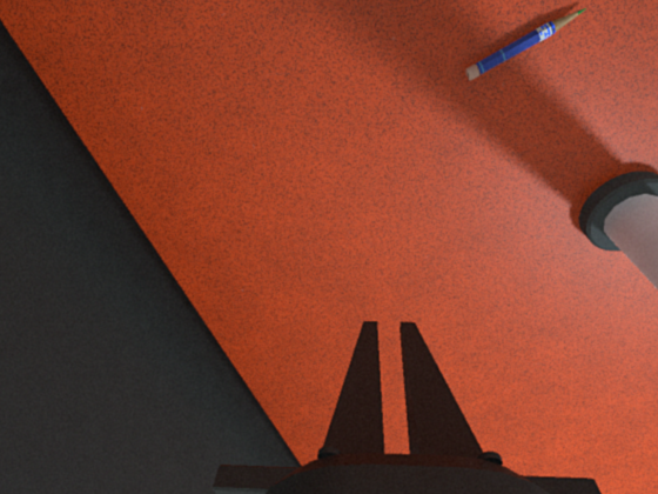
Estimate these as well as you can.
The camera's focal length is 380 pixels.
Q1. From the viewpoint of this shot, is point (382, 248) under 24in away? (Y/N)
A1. Y

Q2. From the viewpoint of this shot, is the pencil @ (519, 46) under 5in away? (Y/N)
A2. N

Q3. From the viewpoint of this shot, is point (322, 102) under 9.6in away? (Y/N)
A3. N

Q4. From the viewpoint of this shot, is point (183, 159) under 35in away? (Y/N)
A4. Y

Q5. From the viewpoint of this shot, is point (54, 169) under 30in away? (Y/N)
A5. Y

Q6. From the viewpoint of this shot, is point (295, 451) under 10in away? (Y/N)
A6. N

